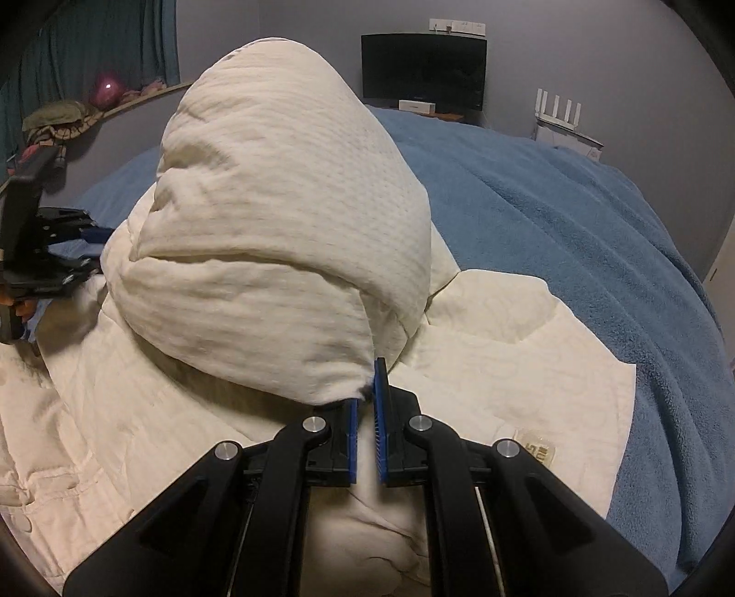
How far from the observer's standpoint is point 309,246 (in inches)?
3.67

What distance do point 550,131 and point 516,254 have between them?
1.344m

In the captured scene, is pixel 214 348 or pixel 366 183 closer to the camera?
pixel 214 348

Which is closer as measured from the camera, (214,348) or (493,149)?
(214,348)

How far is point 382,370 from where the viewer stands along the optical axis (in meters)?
0.107

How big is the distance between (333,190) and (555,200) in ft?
1.206

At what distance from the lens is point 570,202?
0.313 meters

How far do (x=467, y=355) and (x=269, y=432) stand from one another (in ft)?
0.383

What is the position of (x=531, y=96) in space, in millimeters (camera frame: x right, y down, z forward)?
(866, -1064, 1008)

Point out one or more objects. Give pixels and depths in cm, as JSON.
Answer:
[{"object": "dark monitor", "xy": [423, 71], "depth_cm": 113.8}, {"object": "blue blanket", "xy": [573, 220], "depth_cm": 28.0}]

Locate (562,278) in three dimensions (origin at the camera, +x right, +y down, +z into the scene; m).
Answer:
(0.184, -0.020, 0.220)

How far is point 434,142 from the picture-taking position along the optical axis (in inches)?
19.24

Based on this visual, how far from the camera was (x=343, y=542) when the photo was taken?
7.3 centimetres

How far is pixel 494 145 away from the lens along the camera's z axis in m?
0.506

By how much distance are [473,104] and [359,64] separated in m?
0.755

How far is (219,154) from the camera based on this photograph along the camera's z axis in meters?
0.083

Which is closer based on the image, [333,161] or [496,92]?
[333,161]

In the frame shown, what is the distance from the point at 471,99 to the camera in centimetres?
115.2
